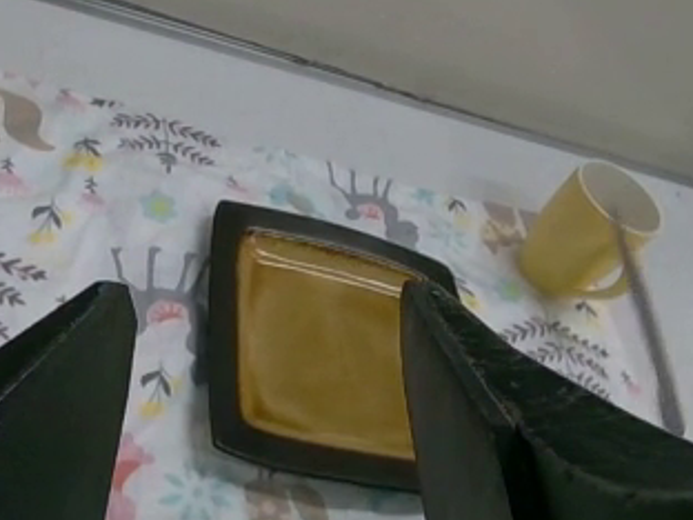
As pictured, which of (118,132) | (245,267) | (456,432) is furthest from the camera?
(118,132)

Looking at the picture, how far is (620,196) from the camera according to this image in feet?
2.408

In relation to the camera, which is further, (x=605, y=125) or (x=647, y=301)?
(x=605, y=125)

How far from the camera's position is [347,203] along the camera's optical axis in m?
0.696

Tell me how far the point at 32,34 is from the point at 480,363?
632 mm

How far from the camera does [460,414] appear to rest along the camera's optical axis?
0.100m

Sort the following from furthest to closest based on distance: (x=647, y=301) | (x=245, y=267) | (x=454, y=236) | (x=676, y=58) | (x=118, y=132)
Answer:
(x=676, y=58)
(x=647, y=301)
(x=454, y=236)
(x=118, y=132)
(x=245, y=267)

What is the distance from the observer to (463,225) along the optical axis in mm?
749

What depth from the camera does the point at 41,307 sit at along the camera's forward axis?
0.505 metres

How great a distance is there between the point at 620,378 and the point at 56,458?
0.673 m

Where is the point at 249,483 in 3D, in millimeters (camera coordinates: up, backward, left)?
(-127, -501, 55)

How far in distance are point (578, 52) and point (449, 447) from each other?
83.5 cm

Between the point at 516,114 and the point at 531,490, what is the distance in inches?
35.09

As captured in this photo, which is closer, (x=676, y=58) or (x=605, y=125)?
(x=676, y=58)

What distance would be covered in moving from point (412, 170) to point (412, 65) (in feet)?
0.455

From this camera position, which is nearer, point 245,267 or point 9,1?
point 245,267

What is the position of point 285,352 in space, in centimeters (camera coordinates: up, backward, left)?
(-5.9, -56.7, 4.0)

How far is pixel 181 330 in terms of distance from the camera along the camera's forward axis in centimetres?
53.8

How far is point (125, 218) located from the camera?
57.6cm

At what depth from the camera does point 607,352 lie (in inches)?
28.93

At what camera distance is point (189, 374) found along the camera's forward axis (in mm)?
522

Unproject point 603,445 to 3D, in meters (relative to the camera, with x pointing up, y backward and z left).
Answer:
(-0.016, -0.079, -0.023)

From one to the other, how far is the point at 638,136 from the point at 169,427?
69.4 centimetres
